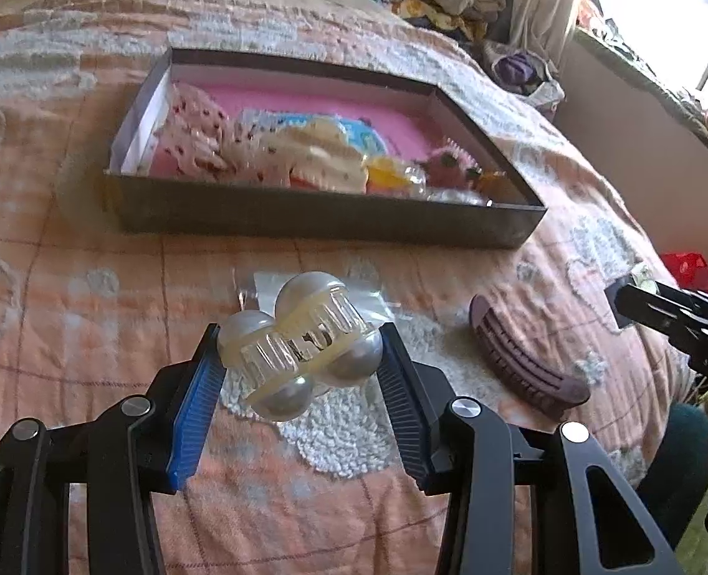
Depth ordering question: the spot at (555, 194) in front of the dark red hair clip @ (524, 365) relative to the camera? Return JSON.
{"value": false}
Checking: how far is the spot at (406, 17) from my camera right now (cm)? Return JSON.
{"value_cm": 137.9}
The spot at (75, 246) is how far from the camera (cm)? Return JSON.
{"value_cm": 16.9}
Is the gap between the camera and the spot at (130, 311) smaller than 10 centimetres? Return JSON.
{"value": false}
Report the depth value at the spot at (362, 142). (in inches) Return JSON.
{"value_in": 12.4}
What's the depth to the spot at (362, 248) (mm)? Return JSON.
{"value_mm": 239}
